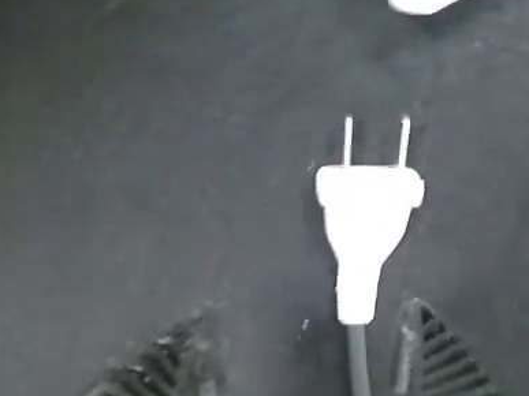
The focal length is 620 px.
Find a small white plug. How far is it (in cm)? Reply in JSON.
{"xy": [368, 200], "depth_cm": 14.6}
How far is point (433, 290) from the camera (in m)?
0.164
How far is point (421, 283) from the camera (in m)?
0.163
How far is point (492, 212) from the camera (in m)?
0.157
